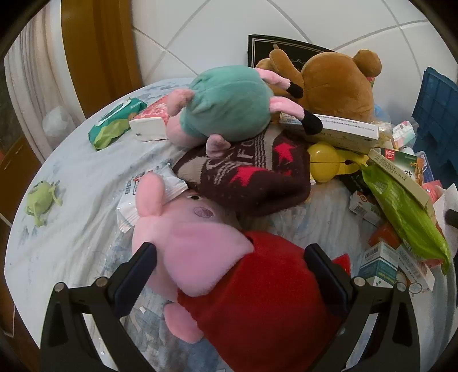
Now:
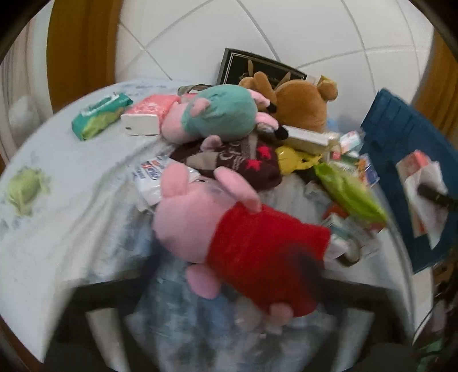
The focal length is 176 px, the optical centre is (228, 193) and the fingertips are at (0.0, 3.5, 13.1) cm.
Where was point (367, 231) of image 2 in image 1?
[422, 264]
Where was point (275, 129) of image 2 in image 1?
[300, 119]
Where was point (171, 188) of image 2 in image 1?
[145, 206]
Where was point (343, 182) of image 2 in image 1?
[395, 196]
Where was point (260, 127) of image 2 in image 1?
[283, 119]
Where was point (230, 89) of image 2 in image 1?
[220, 70]
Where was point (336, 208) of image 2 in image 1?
[387, 232]
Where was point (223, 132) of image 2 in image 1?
[223, 129]
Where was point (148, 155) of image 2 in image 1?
[154, 163]
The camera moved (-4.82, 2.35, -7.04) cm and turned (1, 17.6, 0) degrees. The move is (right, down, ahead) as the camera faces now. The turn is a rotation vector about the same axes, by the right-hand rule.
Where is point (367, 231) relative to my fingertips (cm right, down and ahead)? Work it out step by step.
Match in image 1: (422, 264)
Lens distortion: too large to triangulate
Depth ~ 23.3 cm
Right of the camera ~ 24.5 cm
Down from the camera ~ 6.6 cm
Offset = (right, down, depth) - fingertips = (24.5, 6.6, 23.3) - (0.0, 3.5, 13.1) = (24.5, 3.1, 10.2) cm
Between the fingers? no
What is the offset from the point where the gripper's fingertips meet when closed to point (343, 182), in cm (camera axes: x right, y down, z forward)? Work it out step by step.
Match in image 1: (395, 196)
Lens distortion: too large to triangulate
Depth ~ 22.8 cm
Right of the camera ~ 17.6 cm
Down from the camera ~ -1.8 cm
Offset = (right, down, depth) - fingertips = (17.6, -1.8, 22.8) - (0.0, 3.5, 13.1) = (17.6, -5.3, 9.7) cm
Between the fingers? no
